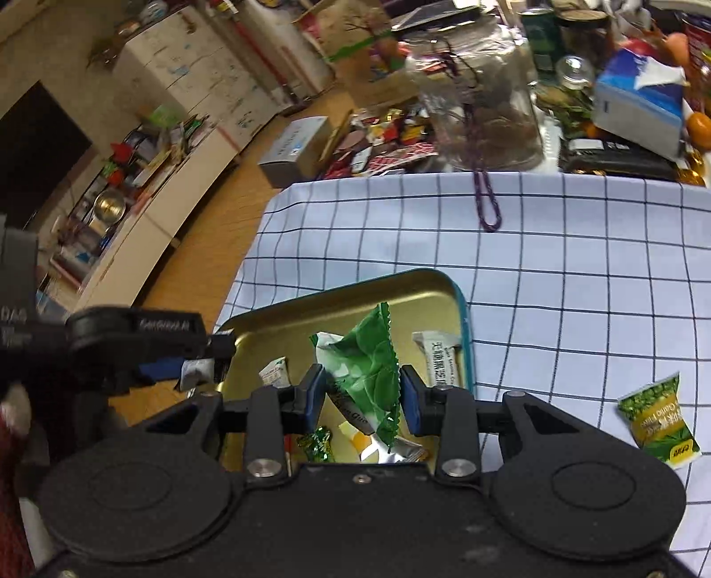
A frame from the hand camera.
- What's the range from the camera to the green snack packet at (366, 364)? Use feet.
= 0.4
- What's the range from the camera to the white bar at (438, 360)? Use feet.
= 0.8
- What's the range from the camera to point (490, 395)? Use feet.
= 0.8
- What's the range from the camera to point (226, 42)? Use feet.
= 5.9
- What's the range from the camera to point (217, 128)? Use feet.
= 5.8
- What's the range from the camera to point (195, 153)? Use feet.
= 5.5
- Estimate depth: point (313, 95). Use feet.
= 6.8
